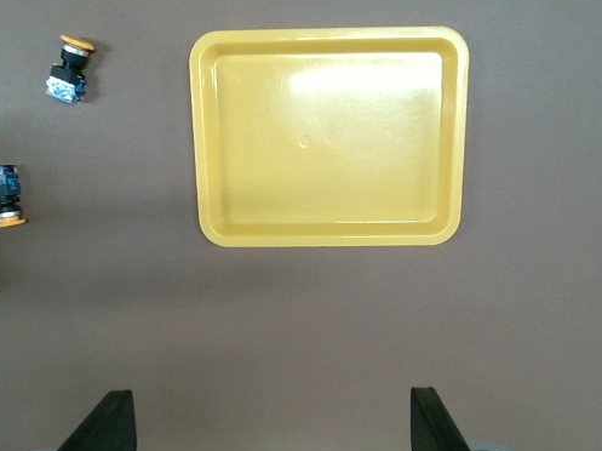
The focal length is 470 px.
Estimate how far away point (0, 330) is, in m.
0.679
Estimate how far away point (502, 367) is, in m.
0.659
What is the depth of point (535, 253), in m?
0.622
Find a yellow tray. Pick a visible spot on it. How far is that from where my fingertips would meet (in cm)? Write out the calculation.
Where the fingertips would meet: at (273, 397), depth ≈ 16.4 cm
Yellow tray: at (330, 130), depth ≈ 59.9 cm
Ahead = object depth − fingertip depth = 59.9 − 16.4 = 43.5 cm
Right of the fingertips ≈ 4.3 cm
Down from the fingertips ≈ -18.2 cm
Straight-line distance = √(ahead² + right² + down²) = √(43.5² + 4.3² + (-18.2)²) = 47.3 cm
